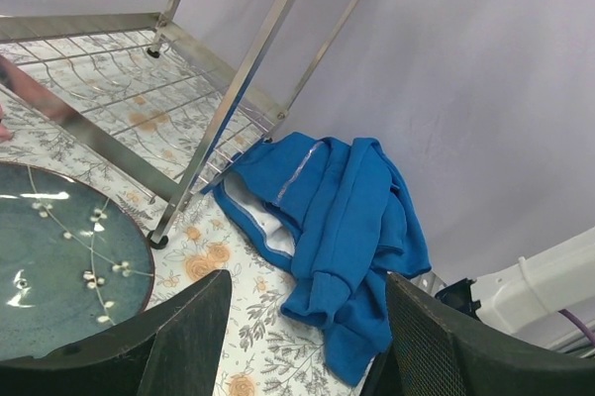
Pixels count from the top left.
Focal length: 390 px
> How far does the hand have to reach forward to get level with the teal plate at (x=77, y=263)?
12.0 centimeters in the pointing direction.
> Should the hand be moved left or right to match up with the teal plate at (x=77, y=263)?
For the teal plate at (x=77, y=263), it's left.
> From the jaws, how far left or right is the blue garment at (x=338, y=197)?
It's 4.2 centimeters to the right.
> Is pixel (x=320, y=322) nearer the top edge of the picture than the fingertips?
No.
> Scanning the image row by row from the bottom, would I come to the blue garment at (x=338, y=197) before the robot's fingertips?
No.
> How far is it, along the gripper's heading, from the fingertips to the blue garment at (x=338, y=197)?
About 32.9 centimeters.
